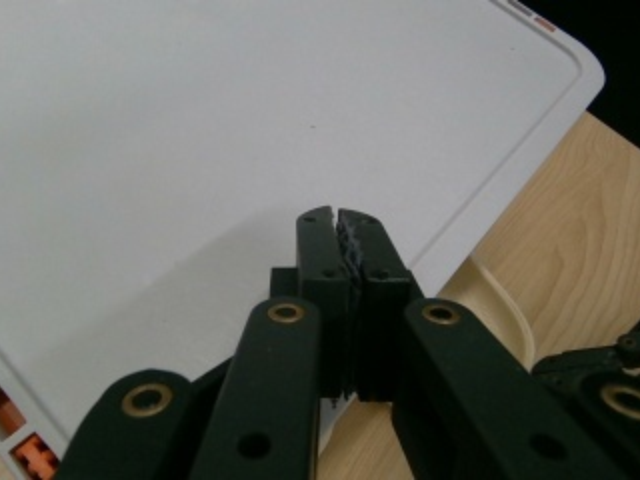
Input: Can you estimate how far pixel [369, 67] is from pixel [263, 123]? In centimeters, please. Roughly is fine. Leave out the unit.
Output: 5
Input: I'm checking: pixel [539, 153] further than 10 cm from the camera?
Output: yes
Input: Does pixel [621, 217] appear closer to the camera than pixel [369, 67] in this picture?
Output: no
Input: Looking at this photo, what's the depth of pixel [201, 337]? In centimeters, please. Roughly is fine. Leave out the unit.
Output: 10
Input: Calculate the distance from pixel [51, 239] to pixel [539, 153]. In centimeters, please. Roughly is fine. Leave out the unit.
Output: 15
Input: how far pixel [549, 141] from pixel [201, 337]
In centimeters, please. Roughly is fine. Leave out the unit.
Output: 13
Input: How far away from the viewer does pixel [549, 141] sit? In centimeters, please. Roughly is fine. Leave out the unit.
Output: 15
